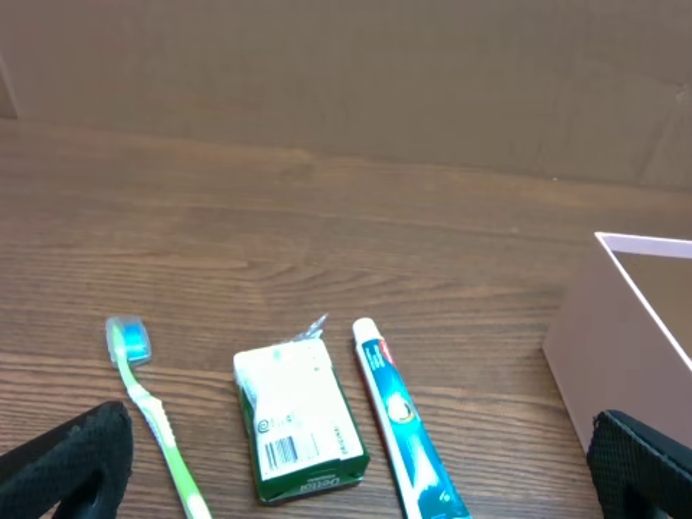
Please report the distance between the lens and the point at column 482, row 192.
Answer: 552 mm.
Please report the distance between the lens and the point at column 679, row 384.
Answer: 205 mm.
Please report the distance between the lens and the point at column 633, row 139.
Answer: 571 mm.
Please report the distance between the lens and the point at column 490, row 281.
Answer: 407 mm.
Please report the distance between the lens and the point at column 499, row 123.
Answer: 567 mm.
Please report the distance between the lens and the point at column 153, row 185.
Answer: 495 mm.
